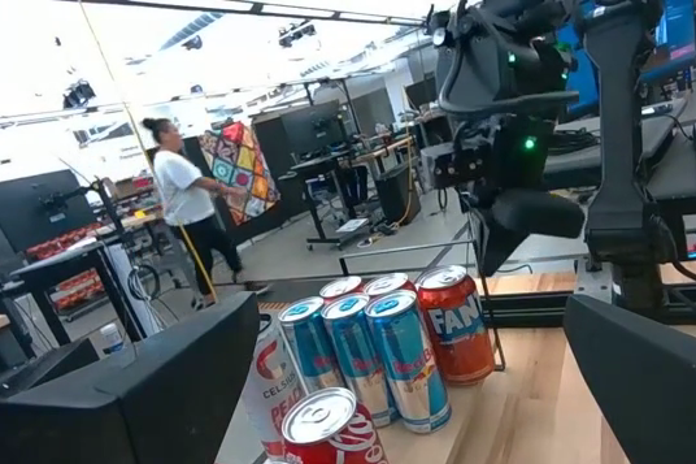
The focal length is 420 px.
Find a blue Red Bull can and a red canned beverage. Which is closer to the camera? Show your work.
Blue Red Bull can: pixel (395, 322), depth ≈ 38.4 cm
Red canned beverage: pixel (390, 283), depth ≈ 46.7 cm
Compare the depths: 38.4 < 46.7
Answer: blue Red Bull can
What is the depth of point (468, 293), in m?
0.437
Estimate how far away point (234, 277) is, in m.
4.530
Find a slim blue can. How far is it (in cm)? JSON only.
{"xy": [300, 317], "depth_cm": 44.1}
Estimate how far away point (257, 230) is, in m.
5.861
